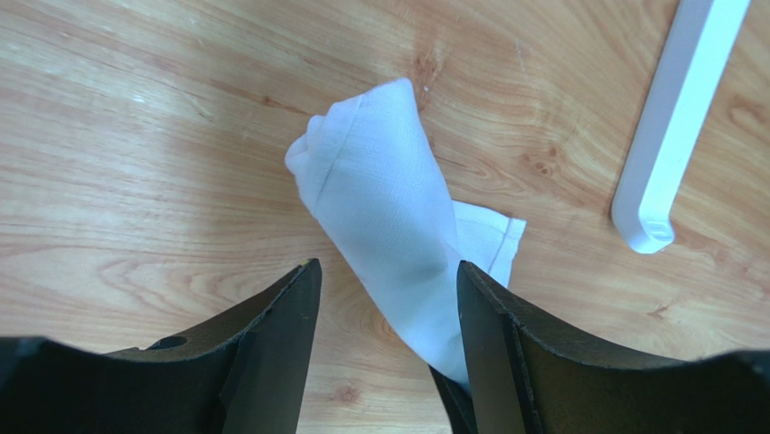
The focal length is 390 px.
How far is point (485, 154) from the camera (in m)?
0.20
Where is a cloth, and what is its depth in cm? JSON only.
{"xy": [405, 232], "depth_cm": 15.2}
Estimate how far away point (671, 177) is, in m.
0.23
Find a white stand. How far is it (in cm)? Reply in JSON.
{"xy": [709, 18], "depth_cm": 20.6}
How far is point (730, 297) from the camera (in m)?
0.35
